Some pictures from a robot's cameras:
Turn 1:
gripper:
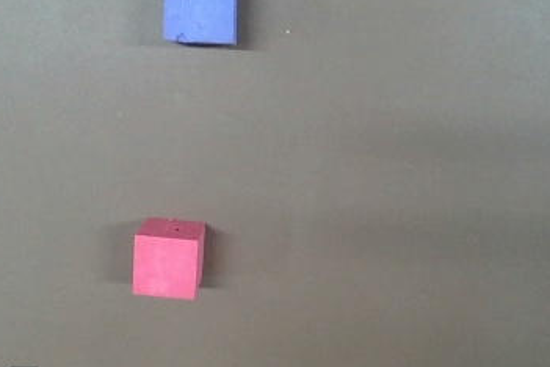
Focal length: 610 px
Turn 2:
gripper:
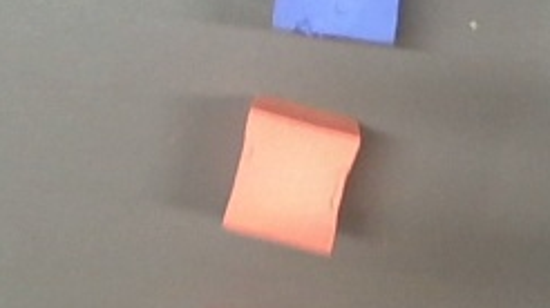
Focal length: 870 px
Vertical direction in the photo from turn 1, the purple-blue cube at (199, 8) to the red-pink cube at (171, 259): down.
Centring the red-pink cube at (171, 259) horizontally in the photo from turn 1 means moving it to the right.
